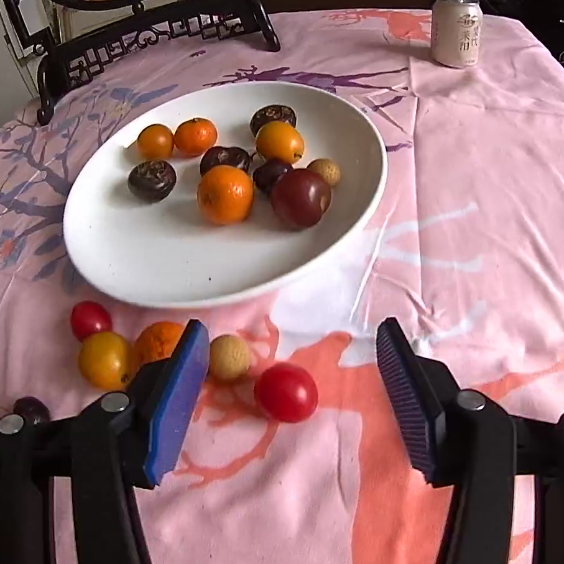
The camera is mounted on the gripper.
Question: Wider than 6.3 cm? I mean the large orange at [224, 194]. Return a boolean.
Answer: False

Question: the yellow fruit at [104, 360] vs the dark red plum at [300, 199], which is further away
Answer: dark red plum

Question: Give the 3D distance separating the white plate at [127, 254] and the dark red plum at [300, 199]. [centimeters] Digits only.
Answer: 13.6

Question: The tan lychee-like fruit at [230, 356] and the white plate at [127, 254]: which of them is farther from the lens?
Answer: white plate

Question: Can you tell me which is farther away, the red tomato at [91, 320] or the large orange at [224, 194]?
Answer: large orange

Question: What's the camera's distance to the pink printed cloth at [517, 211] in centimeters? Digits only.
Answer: 25.2

